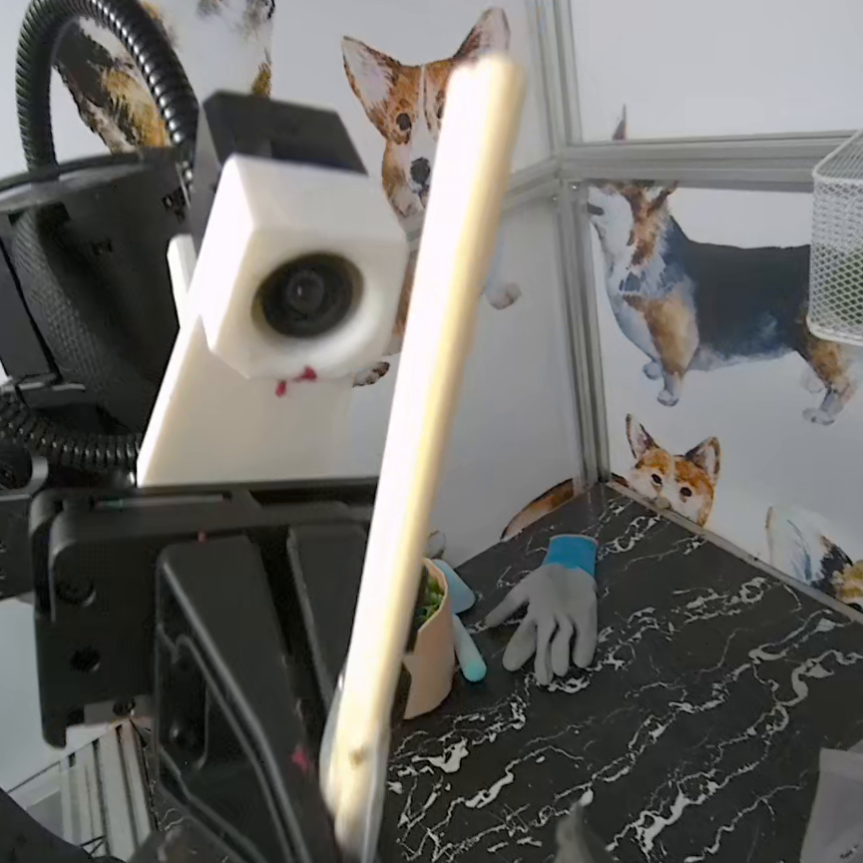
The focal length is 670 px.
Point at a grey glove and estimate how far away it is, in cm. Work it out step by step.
Position in the image: (554, 594)
Endpoints: (522, 579), (594, 643)
Size in pixels = √((594 - 522)² + (643 - 579)²) = 96 px
True size ≈ 11.2 cm
Depth = focal length × true size / size in pixels = 670 × 11.2 / 96 = 78.2 cm
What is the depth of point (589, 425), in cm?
97.5
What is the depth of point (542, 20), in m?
0.74
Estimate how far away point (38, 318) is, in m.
0.20
